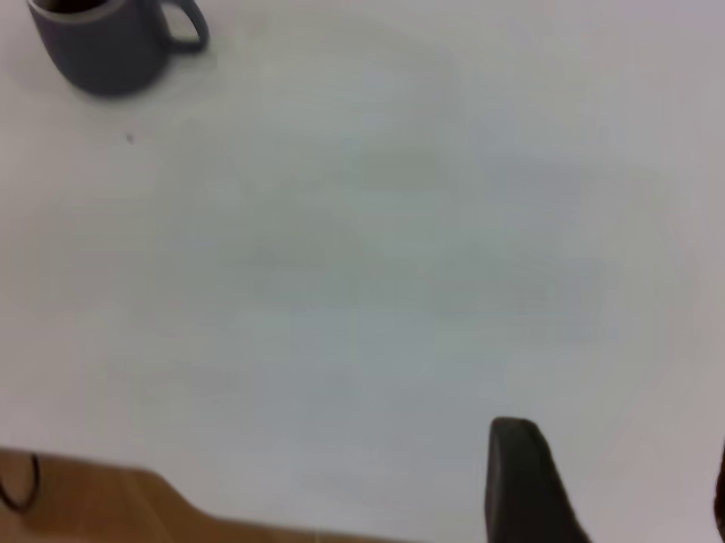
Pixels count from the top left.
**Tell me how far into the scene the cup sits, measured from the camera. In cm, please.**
roughly 52.3 cm

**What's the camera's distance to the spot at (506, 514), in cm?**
roughly 8.9 cm

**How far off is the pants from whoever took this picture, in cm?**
I can't spot any pants.

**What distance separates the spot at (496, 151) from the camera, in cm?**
roughly 55.2 cm

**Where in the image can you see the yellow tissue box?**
The camera can't see the yellow tissue box from here.

